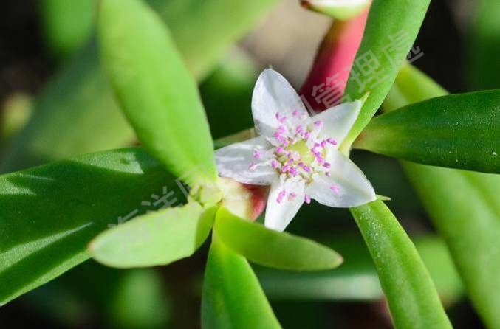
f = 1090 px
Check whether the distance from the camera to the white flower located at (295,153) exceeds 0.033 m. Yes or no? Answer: Yes
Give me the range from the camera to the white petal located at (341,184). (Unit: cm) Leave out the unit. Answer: 7.9
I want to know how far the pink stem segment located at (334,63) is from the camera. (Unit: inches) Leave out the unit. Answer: 3.6
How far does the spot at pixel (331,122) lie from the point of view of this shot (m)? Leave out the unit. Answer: 0.080
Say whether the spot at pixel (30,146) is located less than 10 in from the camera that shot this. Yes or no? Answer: Yes
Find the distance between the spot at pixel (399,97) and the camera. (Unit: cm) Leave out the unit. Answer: 9.6
